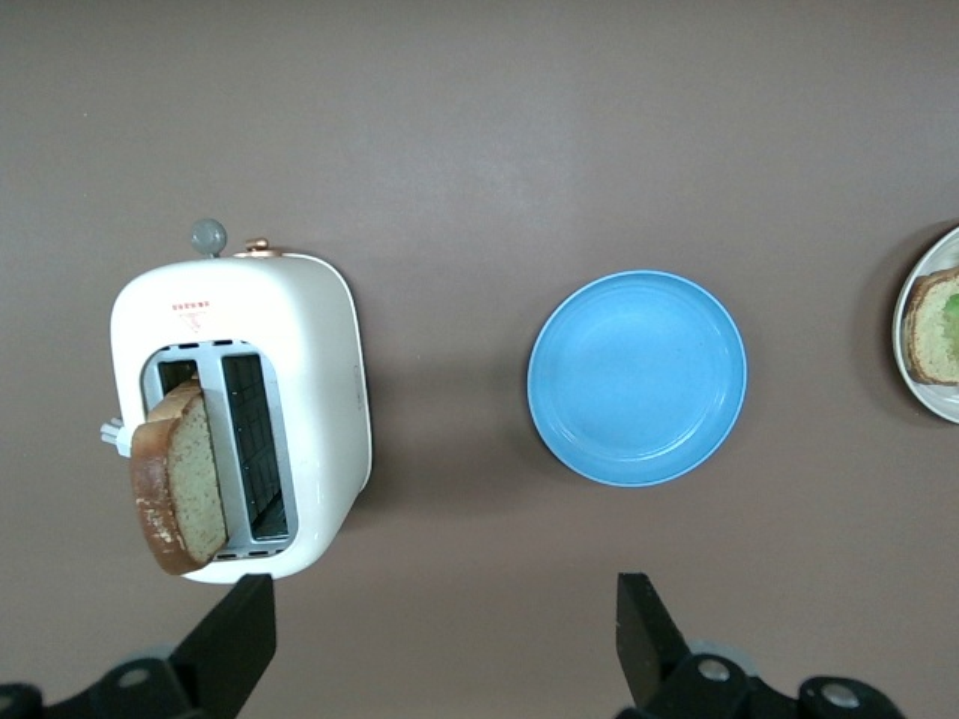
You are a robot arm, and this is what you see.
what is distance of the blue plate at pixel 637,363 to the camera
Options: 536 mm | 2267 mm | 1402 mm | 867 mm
536 mm
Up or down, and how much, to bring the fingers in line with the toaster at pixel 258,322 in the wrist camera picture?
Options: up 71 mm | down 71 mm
up 71 mm
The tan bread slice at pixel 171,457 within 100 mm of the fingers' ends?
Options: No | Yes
No
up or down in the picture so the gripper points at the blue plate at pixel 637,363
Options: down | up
up
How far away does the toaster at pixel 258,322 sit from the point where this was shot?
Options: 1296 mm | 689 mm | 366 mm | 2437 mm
366 mm
